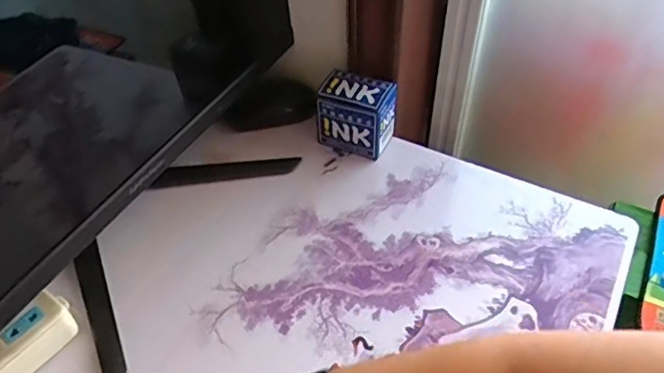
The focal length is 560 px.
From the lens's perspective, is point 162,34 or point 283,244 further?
point 162,34

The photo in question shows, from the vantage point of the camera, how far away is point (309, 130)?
0.622 metres

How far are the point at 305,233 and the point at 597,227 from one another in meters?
0.280

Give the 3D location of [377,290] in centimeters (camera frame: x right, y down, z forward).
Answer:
(4.0, 9.3, 49.7)

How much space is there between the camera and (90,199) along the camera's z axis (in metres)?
0.581

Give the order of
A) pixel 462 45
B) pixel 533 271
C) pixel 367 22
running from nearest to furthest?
1. pixel 533 271
2. pixel 367 22
3. pixel 462 45

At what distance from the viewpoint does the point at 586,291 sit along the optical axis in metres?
0.485

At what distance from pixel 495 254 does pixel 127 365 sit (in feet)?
1.095

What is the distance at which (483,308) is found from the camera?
482 mm

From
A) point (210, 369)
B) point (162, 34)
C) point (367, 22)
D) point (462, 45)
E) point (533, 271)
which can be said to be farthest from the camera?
point (162, 34)

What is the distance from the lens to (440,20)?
62.9 cm

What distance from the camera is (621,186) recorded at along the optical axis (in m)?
0.767

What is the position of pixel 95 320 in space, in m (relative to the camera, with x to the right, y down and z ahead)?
(-0.201, 0.114, 0.476)

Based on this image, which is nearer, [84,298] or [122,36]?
[84,298]

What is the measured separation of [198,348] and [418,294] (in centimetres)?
19.3

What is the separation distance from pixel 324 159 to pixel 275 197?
0.231ft

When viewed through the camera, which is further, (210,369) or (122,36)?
(122,36)

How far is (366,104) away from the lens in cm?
55.5

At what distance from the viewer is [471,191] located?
1.876 ft

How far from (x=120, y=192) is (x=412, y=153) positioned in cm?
30.0

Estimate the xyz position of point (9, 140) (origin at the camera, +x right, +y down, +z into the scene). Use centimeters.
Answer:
(-39.4, -5.6, 68.2)

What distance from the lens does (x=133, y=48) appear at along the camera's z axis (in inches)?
38.36

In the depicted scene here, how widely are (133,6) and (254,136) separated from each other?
0.450 metres
